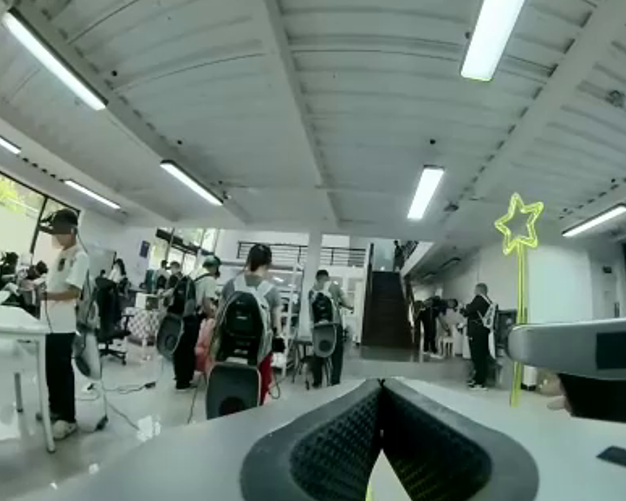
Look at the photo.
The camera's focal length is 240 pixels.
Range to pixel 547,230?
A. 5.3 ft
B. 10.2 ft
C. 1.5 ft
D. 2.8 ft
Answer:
B. 10.2 ft
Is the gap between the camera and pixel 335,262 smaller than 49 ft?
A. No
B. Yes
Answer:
B. Yes
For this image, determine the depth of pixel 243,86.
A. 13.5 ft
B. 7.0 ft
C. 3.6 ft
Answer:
B. 7.0 ft
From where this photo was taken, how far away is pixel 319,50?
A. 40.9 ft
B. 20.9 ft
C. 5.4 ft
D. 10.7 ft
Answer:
C. 5.4 ft
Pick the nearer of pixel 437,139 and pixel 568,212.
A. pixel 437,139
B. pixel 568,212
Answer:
A. pixel 437,139
